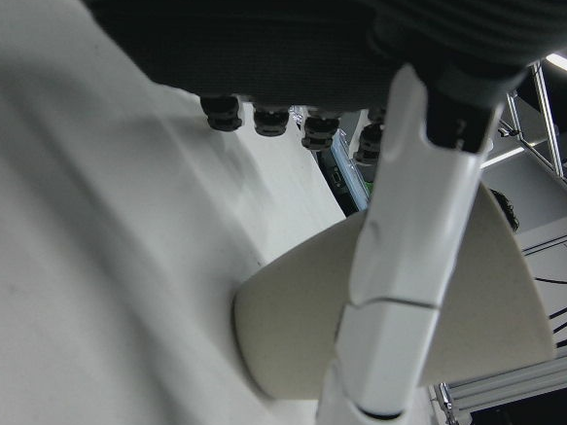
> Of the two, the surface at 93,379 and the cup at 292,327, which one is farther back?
The cup at 292,327.
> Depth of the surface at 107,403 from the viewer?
10.7 cm.
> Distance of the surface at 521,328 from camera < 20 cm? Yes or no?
Yes.
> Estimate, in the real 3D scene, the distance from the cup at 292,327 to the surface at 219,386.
3.3 cm.
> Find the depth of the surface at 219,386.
15.5 cm.
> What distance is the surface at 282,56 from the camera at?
8.6 cm.
